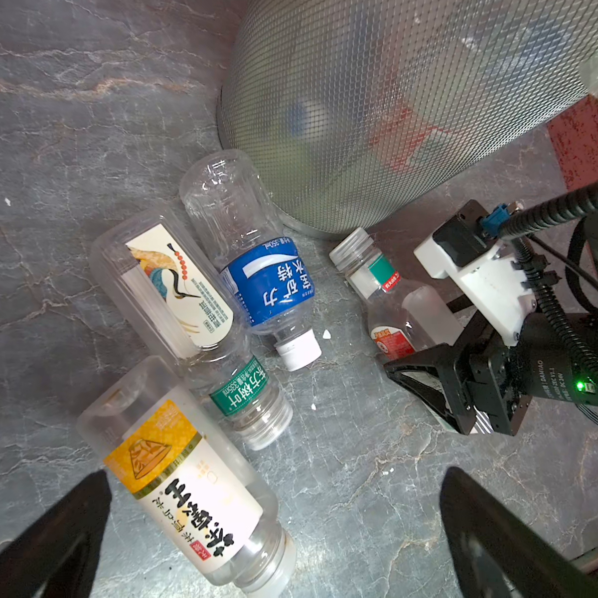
Tell me if the tool tip is pointed at the blue-labelled bottle at 253,254 with no more than 3 cm of miss.
yes
How far forward along the tool axis does the blue-labelled bottle at 253,254 sit relative to the gripper's fingertips?
16.4 cm
